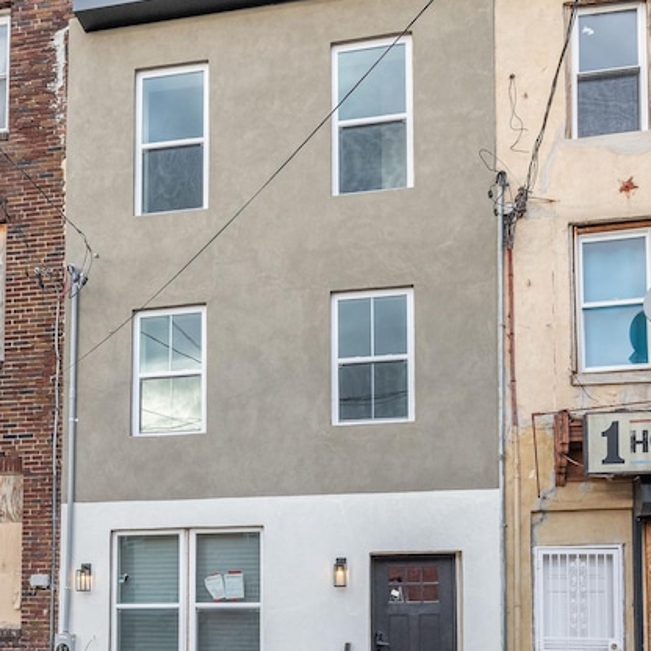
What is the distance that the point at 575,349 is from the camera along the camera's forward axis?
10877 mm

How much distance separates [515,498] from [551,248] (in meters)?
2.61

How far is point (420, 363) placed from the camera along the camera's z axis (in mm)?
11129

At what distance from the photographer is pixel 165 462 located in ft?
37.7

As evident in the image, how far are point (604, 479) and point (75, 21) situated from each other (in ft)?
26.2

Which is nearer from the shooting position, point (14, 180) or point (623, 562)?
point (623, 562)

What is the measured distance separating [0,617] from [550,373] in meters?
6.59

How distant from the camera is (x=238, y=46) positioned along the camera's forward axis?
12219mm

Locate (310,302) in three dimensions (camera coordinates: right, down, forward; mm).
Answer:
(-164, -243, 11481)

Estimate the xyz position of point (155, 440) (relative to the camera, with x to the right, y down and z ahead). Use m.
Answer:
(-1.88, 1.27, 11.55)

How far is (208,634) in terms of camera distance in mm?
11141

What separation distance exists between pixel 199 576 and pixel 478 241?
15.3 feet

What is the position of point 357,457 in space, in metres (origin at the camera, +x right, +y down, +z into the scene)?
(0.34, 1.39, 11.04)

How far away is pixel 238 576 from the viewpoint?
11.2 meters

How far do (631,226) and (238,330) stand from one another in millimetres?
4260

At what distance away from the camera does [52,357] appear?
11.9 m

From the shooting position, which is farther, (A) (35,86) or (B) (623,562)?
(A) (35,86)

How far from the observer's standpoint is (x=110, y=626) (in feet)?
36.9

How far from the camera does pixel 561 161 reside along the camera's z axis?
36.8ft

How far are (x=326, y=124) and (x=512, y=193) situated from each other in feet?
7.27
